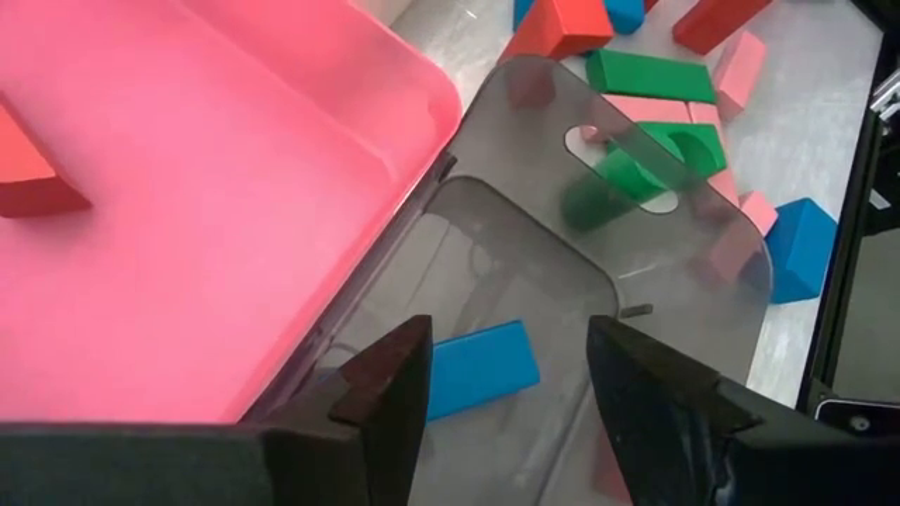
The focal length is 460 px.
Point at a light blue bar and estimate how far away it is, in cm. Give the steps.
Location: (478, 371)
Edge pixels: (464, 335), (485, 402)
Size in the image = sqrt((485 - 464)^2 + (402 - 335)^2) = 70 px
Actual size ≈ 2.9 cm
Depth = focal length * actual size / size in the image = 460 * 2.9 / 70 = 19.1 cm
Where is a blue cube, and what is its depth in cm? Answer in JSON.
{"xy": [802, 245], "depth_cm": 27.4}
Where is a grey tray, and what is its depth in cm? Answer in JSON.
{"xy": [563, 297], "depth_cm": 24.2}
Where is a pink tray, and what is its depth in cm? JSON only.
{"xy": [213, 211], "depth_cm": 19.5}
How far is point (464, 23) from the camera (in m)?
0.270
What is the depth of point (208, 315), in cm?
18.4
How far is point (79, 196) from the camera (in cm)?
16.6
